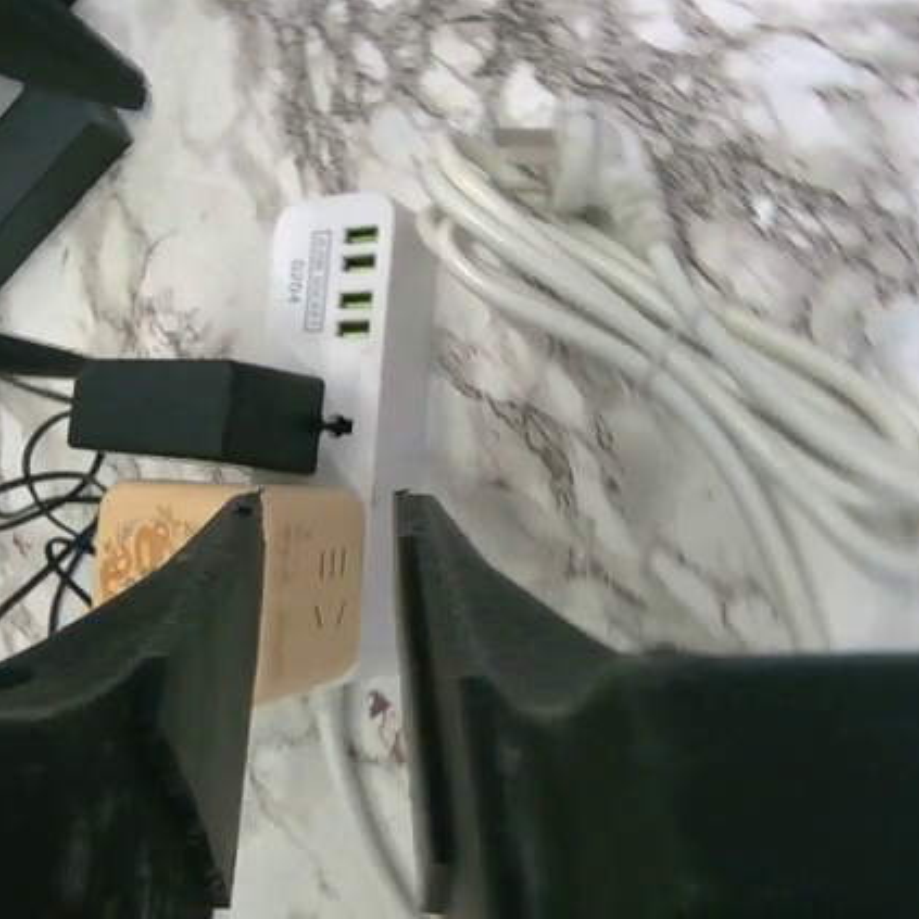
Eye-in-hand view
The vertical direction in the picture that takes the black adapter to the white power strip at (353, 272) is up.
To sit at the horizontal centre of the frame, the black adapter should move right.
